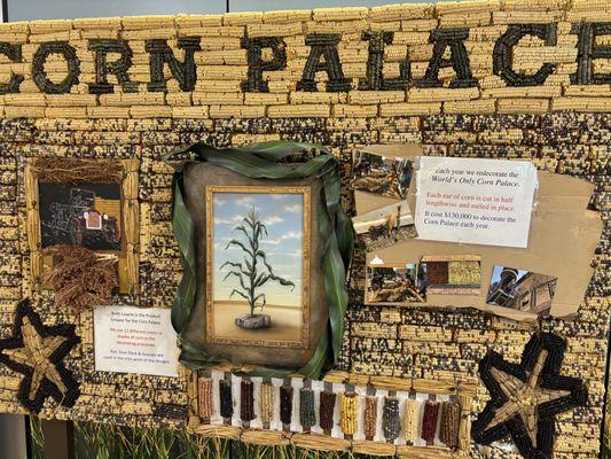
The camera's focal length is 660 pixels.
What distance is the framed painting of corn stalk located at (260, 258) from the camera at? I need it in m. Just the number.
1.9
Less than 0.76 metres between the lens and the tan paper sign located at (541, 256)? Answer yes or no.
no
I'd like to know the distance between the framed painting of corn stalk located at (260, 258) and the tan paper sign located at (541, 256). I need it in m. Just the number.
0.8
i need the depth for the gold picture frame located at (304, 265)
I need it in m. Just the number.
1.8
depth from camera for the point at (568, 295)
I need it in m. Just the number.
1.8
